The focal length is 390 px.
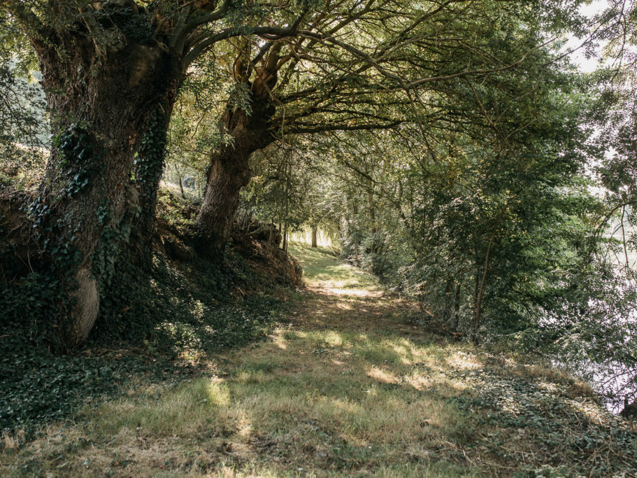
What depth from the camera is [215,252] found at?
12780 millimetres

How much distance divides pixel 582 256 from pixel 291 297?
1021 cm

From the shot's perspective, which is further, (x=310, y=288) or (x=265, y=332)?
(x=310, y=288)

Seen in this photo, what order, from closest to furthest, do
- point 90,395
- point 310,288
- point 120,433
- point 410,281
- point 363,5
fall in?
1. point 120,433
2. point 90,395
3. point 363,5
4. point 410,281
5. point 310,288

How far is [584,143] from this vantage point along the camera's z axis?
26.8 feet

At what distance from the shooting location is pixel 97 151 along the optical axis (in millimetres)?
6755

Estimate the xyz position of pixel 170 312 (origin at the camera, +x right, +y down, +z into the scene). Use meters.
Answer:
(-3.45, 1.71, 9.12)

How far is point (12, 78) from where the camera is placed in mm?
5537

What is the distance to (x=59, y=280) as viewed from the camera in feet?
21.0

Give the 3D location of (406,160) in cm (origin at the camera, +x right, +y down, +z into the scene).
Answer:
(293, -259, 1268)

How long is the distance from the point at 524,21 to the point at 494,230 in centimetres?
444

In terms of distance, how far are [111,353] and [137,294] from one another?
1.92 m

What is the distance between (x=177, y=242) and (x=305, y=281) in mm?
9644

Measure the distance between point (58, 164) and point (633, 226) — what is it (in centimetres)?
1035

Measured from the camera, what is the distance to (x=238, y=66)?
36.8 ft

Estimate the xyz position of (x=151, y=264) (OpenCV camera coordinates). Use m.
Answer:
(-4.25, 0.66, 9.98)

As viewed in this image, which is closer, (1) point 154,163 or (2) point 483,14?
(2) point 483,14

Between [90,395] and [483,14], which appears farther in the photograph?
[483,14]

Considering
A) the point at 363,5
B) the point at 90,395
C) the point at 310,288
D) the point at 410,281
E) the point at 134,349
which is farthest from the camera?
the point at 310,288

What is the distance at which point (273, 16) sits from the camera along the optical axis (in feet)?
25.0

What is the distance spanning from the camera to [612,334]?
267 inches

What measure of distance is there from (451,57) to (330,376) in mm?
7228

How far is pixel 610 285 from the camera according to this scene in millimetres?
7481
